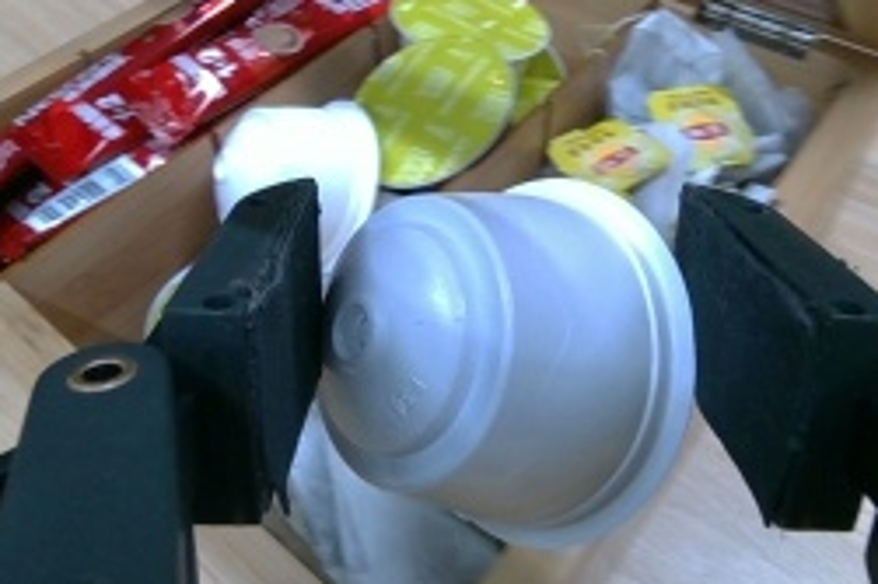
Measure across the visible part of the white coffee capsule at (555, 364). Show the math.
True size ≈ 4.3 cm
Endpoints: (330, 329), (690, 385)
Size in pixels = √((690 − 330)² + (385 − 329)²) = 364 px
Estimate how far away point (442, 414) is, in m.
0.081
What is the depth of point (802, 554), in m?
0.207
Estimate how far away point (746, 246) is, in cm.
8.4
